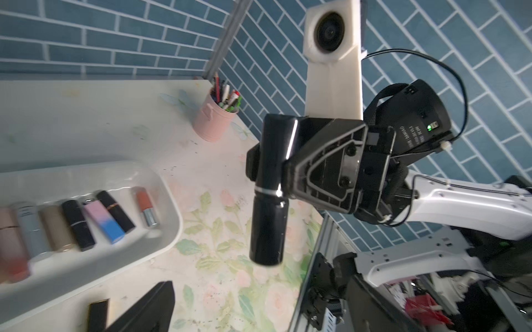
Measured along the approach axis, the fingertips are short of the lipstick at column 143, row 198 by 241 mm.
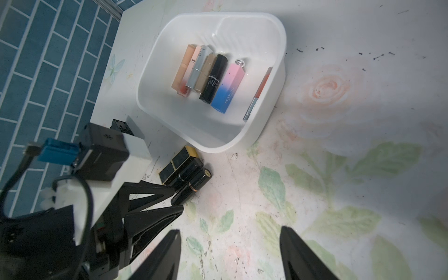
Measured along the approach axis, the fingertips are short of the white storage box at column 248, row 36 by 203 mm.
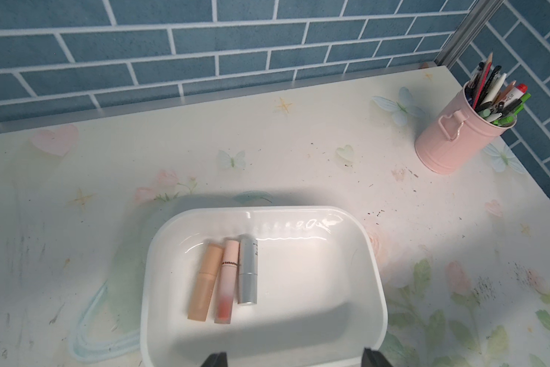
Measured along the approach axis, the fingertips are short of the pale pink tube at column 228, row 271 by 178 mm.
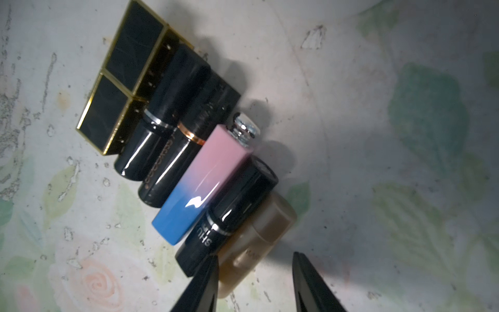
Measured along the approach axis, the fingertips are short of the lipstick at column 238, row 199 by 10 mm.
